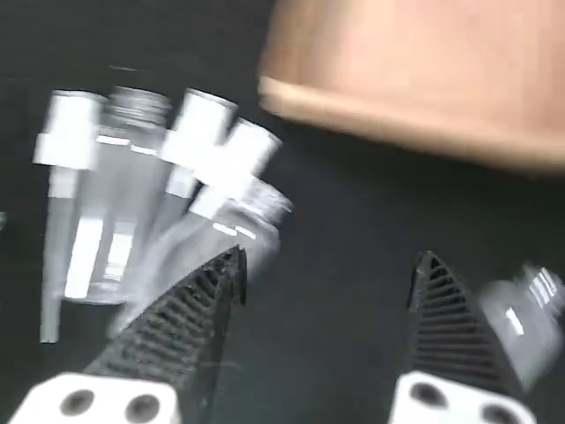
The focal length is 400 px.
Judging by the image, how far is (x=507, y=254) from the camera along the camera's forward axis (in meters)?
0.234

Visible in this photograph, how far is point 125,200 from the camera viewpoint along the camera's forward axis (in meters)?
0.228

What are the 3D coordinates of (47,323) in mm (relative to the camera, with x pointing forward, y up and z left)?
(239, -69, 138)

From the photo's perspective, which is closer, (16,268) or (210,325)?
(210,325)

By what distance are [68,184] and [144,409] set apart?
0.191 m

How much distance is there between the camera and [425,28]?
0.732ft

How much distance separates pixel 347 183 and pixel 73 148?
15.8 centimetres

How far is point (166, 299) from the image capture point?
105 millimetres

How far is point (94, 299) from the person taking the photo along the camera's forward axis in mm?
235

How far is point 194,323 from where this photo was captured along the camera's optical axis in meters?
0.098

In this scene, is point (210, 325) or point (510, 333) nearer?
point (210, 325)

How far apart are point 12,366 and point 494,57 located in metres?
0.336

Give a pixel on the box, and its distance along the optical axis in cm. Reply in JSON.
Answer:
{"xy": [415, 79], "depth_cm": 22.6}

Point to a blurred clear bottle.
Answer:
(530,309)

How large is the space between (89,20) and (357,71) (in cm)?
15.4

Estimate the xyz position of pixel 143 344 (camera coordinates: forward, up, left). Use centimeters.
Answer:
(9.0, -3.1, 3.0)

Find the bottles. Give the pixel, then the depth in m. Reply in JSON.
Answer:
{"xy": [110, 195], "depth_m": 0.228}

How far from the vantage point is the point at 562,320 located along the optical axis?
23.8cm

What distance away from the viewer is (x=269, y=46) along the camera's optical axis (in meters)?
0.227
